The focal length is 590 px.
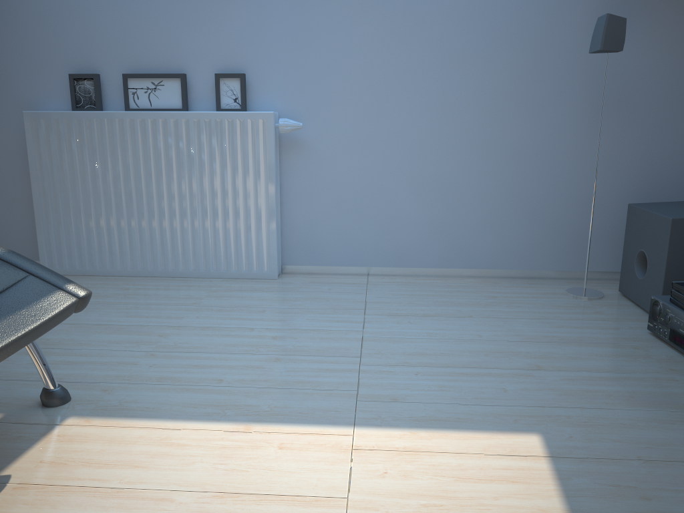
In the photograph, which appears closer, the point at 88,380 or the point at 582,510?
the point at 582,510

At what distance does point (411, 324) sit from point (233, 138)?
4.01 ft

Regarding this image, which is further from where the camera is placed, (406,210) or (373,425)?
(406,210)

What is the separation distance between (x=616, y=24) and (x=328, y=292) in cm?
162

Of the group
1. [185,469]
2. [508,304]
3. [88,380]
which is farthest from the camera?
[508,304]

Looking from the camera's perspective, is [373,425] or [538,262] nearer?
[373,425]

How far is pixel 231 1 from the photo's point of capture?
108 inches

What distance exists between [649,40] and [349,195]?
1.52m

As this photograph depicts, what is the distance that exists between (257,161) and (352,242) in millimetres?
612

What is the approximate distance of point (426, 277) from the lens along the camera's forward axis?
2945 millimetres

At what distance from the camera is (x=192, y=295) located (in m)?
2.63

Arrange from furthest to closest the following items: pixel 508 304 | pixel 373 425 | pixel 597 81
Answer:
pixel 597 81, pixel 508 304, pixel 373 425

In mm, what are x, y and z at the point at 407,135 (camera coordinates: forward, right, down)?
(2825, 314, -575)

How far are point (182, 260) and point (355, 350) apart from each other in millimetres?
1261

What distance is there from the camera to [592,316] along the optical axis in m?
2.37

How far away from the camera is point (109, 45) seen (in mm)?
2824

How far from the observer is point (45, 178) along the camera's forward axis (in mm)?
2860

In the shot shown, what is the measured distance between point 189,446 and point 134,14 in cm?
219

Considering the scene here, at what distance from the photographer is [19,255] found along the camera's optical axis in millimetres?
1467

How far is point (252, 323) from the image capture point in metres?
2.27

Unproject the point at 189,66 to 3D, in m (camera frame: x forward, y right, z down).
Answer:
(2.82, -0.73, -0.91)

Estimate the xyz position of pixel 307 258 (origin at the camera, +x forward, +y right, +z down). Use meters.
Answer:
(2.99, -0.17, 0.01)

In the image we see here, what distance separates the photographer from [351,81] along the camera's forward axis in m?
2.79
